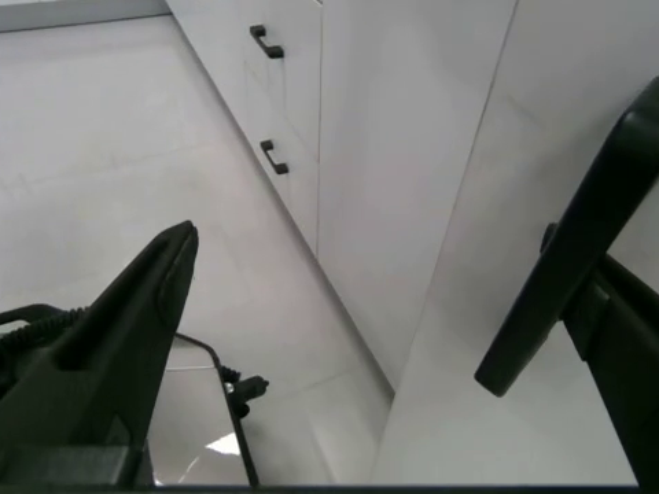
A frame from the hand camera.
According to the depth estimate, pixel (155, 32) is 1612 mm from the camera.
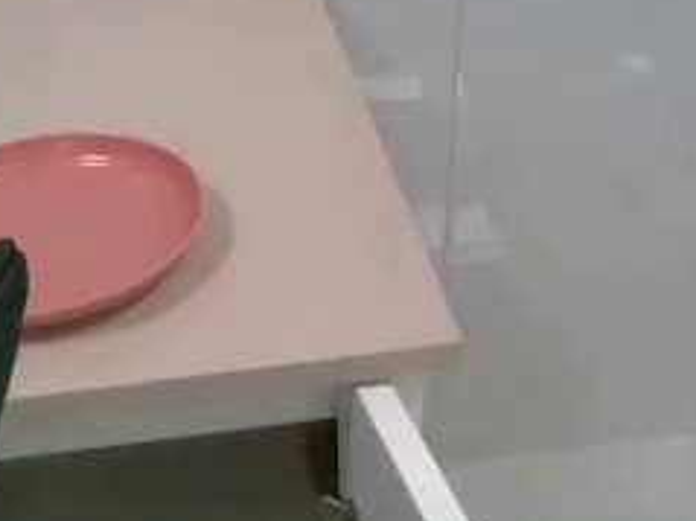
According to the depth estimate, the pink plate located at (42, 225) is 525 mm from the camera.
